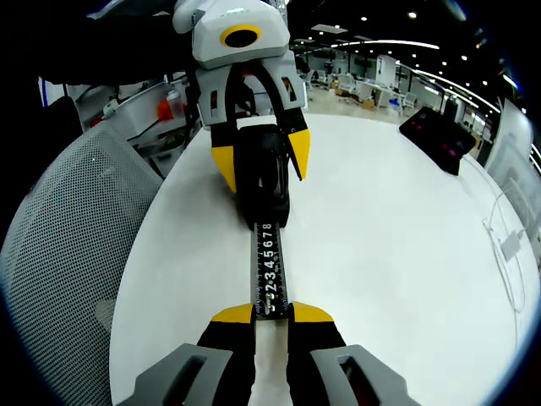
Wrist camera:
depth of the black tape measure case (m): 0.149
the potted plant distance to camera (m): not visible
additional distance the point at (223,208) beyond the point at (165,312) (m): 0.084
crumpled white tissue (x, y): no crumpled white tissue in this image
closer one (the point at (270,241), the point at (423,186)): point at (270,241)
